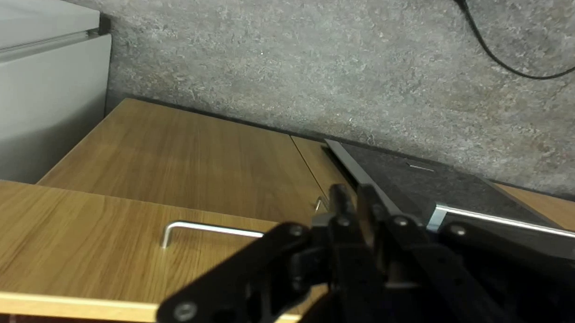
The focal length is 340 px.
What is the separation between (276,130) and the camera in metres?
1.12

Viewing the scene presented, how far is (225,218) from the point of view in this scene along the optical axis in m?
0.42

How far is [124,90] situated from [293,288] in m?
1.04

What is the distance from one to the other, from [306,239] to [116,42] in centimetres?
102.8

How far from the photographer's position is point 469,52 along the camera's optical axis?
3.620ft

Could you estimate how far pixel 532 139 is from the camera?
4.181 feet

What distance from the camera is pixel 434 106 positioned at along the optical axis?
1.16 metres

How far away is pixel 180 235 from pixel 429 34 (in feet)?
3.31

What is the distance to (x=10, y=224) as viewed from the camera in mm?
308

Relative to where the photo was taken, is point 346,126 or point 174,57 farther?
point 346,126

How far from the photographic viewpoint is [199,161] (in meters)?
0.67

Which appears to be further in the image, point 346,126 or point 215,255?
point 346,126

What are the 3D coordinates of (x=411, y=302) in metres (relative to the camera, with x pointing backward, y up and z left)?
(-0.090, -0.037, -0.033)

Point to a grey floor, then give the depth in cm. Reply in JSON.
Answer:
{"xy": [269, 64], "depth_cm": 103.2}

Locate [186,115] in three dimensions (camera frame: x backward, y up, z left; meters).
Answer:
(-0.911, 0.122, 0.267)

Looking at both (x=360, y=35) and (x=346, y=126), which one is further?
(x=346, y=126)

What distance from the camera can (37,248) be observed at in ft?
0.96

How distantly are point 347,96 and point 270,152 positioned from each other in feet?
1.33
